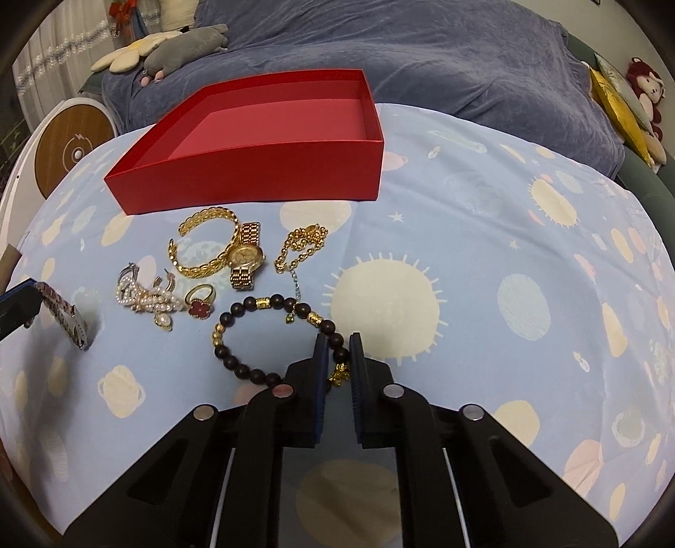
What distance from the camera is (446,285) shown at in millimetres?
146

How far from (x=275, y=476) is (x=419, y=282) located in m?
0.127

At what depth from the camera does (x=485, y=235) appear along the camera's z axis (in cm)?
16.7

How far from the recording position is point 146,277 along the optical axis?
151 mm

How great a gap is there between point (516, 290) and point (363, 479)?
0.144 meters

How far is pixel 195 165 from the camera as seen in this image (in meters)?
0.154

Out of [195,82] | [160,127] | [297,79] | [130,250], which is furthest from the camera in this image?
[195,82]

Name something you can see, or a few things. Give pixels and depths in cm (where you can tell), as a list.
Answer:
- gold cuff (203, 249): 16.3 cm
- gold chain (302, 245)
- empty red box (262, 139)
- gold watch (245, 257): 14.4 cm
- dark bead bracelet (253, 333)
- red-stone ring (201, 304)

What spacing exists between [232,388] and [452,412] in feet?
0.333

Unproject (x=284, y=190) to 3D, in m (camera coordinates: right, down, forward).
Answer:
(-0.038, -0.060, 0.178)

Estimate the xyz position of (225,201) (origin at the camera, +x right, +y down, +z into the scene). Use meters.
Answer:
(-0.089, -0.057, 0.185)

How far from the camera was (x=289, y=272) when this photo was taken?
0.502 feet

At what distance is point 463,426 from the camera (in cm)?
6.1

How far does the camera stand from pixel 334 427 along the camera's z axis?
0.343 ft

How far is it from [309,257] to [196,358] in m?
0.090

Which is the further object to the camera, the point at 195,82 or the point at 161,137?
the point at 195,82

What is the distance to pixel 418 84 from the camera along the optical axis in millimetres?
575

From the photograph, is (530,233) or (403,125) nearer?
(530,233)
